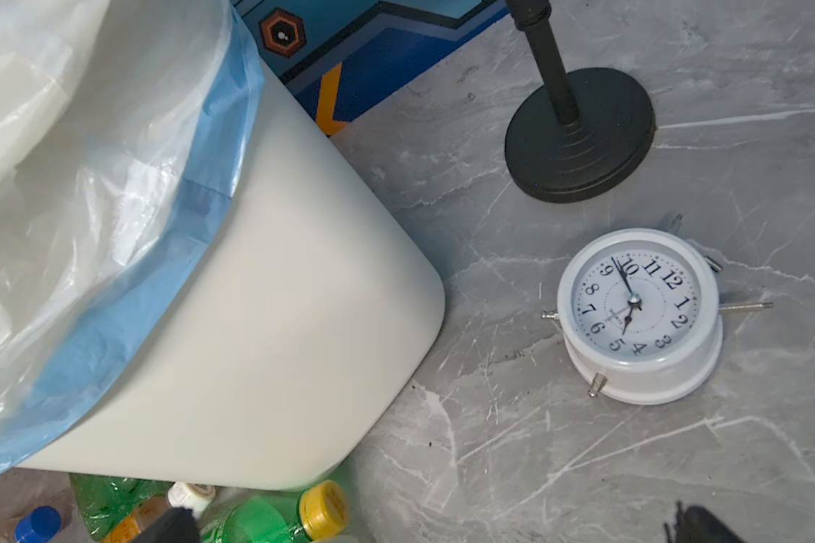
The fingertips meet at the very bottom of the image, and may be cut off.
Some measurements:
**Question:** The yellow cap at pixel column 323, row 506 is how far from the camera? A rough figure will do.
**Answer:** 301 mm

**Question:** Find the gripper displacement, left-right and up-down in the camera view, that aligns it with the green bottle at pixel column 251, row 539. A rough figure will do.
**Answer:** left 111 mm and down 196 mm

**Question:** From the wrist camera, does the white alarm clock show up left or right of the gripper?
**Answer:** right

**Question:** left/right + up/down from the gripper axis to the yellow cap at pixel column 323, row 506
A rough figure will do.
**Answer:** left 66 mm and down 178 mm

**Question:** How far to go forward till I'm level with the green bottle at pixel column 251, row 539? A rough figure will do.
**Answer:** 135 mm

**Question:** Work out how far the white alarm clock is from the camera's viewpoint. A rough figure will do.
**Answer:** 271 mm

